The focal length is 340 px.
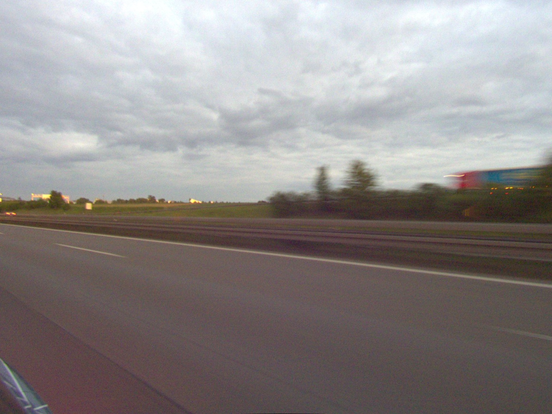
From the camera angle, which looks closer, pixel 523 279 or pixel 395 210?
pixel 523 279

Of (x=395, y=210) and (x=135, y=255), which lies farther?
(x=395, y=210)

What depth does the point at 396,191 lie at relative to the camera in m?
40.9

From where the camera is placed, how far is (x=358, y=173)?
41.7 metres

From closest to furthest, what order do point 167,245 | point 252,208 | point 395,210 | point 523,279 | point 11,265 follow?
1. point 523,279
2. point 11,265
3. point 167,245
4. point 395,210
5. point 252,208

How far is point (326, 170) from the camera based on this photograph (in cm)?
4944

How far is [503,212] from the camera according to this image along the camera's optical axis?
3285cm

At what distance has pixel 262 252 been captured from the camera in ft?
41.9

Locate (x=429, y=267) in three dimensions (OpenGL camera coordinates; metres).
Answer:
(4.01, -1.53, -8.89)

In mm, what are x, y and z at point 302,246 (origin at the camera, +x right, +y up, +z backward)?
(1004, -1473, -13161)

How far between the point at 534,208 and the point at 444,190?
27.6 ft

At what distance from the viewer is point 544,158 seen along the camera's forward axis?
1130 inches

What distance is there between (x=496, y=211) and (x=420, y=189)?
7.91 metres

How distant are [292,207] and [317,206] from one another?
4926 millimetres

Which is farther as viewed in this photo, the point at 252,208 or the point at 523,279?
the point at 252,208

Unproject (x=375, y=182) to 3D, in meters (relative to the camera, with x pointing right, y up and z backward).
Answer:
(12.47, 2.98, -42.69)

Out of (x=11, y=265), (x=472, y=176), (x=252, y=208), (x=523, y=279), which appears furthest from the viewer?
(x=252, y=208)

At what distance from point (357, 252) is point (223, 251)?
16.5ft

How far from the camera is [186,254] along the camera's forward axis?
12.2 meters

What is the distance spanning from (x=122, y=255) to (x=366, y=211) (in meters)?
32.1

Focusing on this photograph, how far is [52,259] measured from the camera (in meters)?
11.0

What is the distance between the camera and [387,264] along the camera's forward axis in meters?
9.51

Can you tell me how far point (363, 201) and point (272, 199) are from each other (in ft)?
53.4
